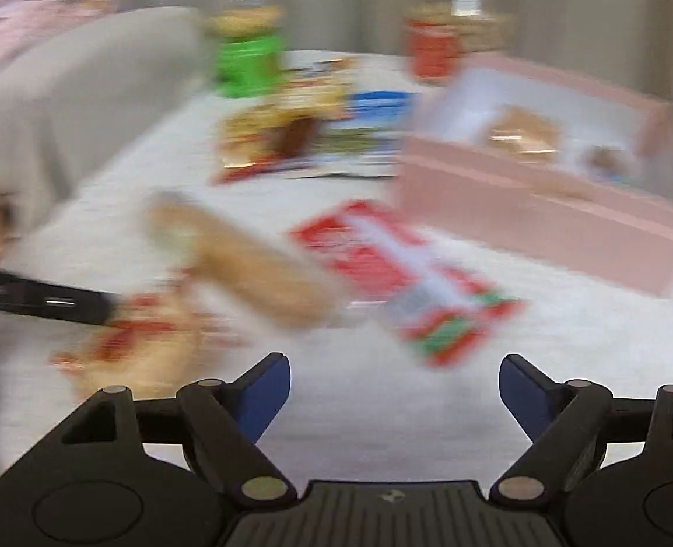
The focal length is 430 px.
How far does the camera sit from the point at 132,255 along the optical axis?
286mm

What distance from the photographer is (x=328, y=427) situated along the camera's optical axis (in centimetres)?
18.9

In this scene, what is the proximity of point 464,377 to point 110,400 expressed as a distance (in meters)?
0.164

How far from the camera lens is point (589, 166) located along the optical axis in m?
0.337

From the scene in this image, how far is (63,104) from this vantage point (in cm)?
33.6

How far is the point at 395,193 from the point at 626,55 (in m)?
0.431

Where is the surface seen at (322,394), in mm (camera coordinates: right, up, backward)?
(-7, -57, -202)

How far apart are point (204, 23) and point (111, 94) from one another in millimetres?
174

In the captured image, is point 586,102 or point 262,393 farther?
point 586,102

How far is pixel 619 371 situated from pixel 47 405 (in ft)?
1.036

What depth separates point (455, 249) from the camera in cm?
26.6

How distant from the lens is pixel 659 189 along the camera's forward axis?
28.5 centimetres

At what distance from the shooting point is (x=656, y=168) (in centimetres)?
30.7

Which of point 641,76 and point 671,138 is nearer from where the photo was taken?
point 671,138

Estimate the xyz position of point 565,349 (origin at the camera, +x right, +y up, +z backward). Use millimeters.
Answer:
(119, -41, -205)

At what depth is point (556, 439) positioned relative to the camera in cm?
6.6

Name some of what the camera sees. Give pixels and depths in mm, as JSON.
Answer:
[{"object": "grey chair", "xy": [96, 86], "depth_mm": 369}, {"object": "open pink box", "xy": [539, 220], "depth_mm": 248}]

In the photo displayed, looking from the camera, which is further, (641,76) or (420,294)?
(641,76)
